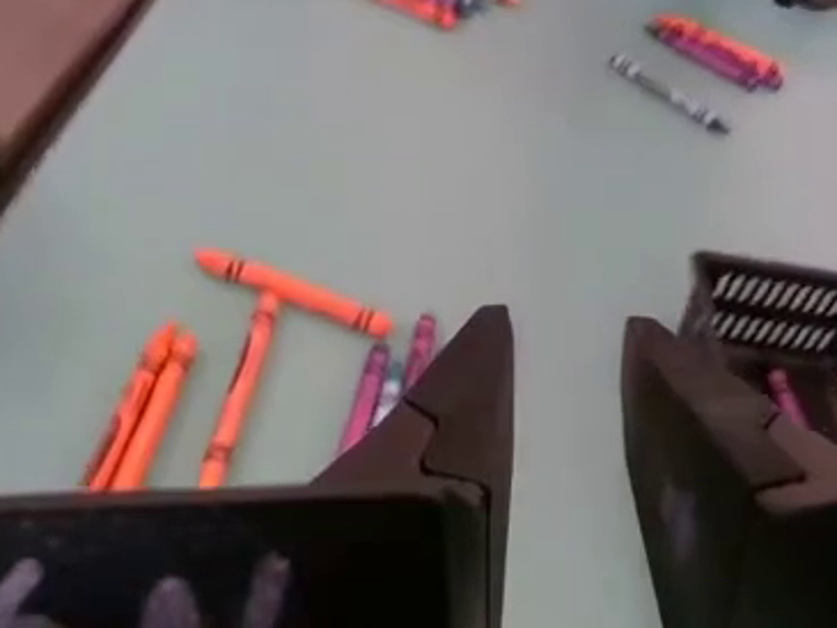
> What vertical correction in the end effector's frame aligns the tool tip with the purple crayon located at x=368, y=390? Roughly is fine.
down by 0.11 m
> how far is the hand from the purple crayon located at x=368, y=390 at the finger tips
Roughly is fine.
0.21 m
